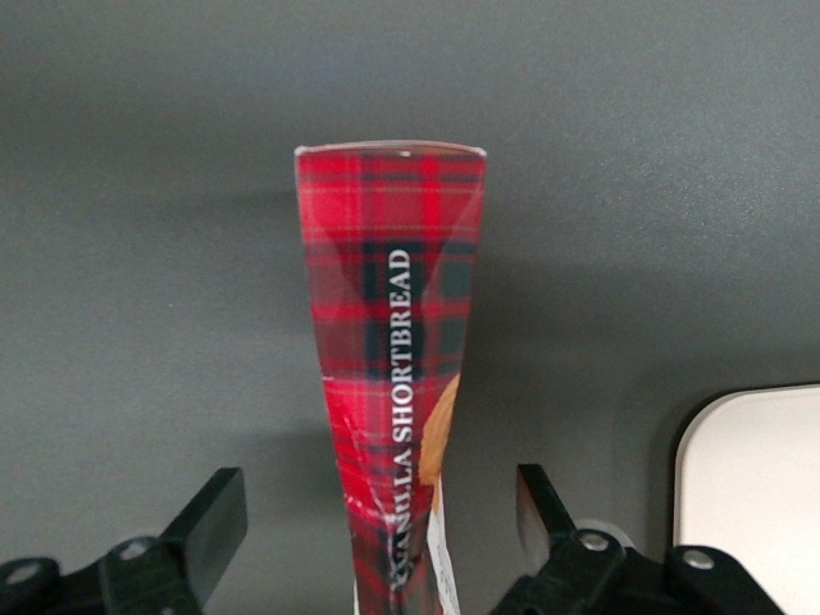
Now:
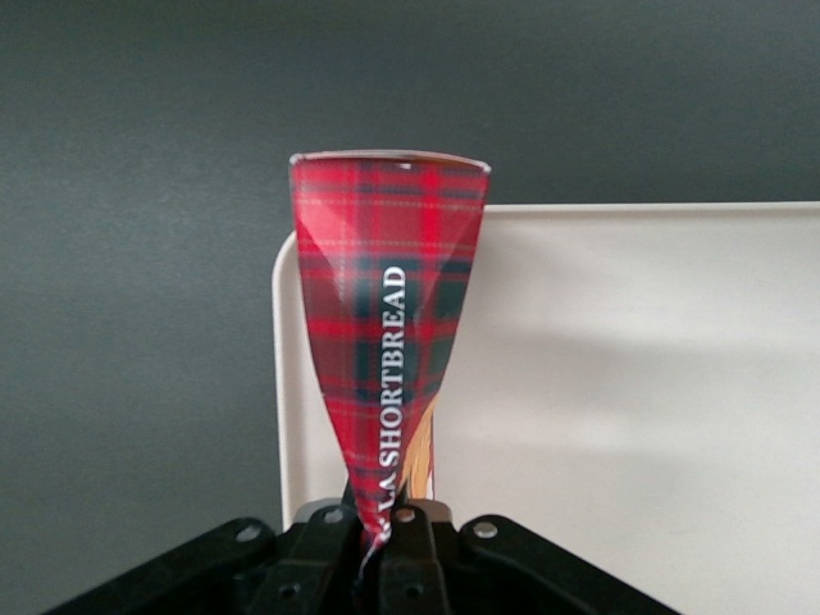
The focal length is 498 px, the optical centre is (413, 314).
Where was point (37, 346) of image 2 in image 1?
hidden
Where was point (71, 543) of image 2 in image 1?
out of view
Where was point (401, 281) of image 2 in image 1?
moved
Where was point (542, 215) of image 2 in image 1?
out of view
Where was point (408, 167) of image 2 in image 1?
moved
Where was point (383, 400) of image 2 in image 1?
moved
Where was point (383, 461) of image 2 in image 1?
moved
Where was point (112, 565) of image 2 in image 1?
out of view
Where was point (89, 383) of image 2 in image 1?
[480, 569]
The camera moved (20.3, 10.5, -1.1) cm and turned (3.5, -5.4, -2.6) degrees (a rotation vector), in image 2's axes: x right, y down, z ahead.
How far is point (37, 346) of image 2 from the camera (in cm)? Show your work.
Match in image 1: hidden, so can't triangulate
Depth ≈ 23.3 cm
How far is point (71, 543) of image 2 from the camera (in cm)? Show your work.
Match in image 1: out of view, so can't triangulate
Depth ≈ 24.0 cm
